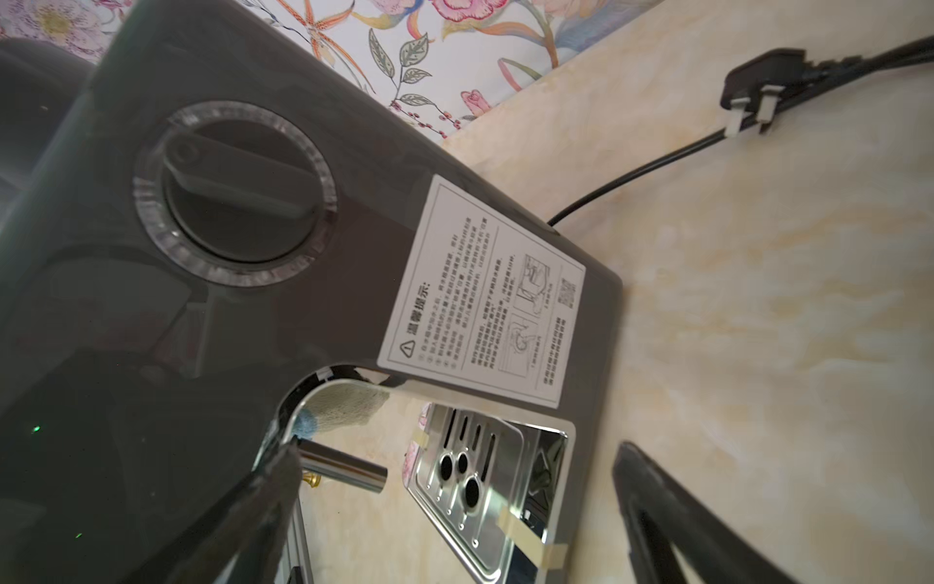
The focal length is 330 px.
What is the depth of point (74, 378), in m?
0.098
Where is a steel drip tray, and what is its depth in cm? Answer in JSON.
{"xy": [486, 485], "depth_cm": 23.0}
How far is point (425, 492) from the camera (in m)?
0.278
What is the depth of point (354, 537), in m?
0.420
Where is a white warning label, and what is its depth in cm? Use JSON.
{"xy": [486, 299], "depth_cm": 17.1}
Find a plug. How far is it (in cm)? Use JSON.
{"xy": [753, 96], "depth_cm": 18.6}
